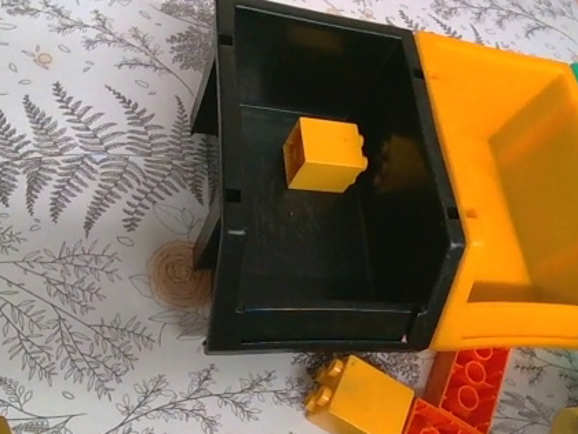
1. Hey, which is nearer the camera, the spot at pixel (302, 250) or the black bin at (238, 255)?
black bin at (238, 255)
2. What's the 3D distance the spot at pixel (336, 332) to the black bin at (238, 255), in millimetres? Leave out the unit.
71
3. What is the depth value of the spot at pixel (538, 230), in millimetres? Leave out the unit.
365
4. Report the depth value at the spot at pixel (336, 332). Use millimetres. Leave out the unit.
266
